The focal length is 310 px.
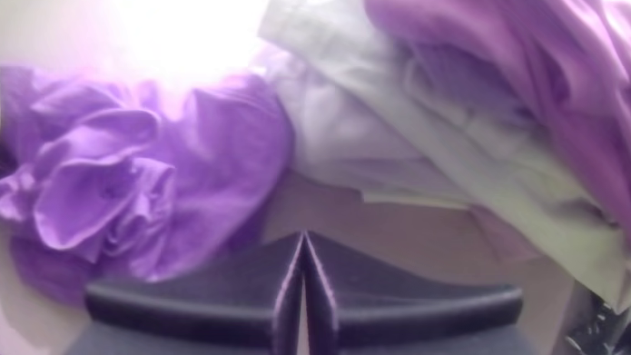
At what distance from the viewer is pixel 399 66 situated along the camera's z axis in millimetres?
131

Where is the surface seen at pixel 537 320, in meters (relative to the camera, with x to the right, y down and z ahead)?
(0.176, 0.117, 0.181)

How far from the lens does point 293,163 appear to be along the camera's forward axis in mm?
208

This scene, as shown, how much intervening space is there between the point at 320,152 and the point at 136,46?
0.250 m

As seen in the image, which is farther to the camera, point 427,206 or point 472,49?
point 427,206

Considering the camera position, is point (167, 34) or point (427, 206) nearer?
point (427, 206)

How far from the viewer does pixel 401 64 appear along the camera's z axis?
131mm

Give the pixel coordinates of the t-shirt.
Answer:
(225,150)

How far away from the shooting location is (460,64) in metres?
0.105

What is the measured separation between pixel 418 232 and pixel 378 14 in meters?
0.147

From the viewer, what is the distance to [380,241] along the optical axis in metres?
0.205

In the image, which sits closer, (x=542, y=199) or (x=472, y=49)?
(x=472, y=49)

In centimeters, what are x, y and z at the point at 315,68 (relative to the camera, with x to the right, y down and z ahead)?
(0.0, -5.3, 14.5)

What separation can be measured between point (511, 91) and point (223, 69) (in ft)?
0.726

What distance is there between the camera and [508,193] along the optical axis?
136 millimetres

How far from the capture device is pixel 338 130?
14.0 cm

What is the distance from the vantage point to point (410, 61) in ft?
0.419

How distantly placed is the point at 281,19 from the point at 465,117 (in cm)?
10.5
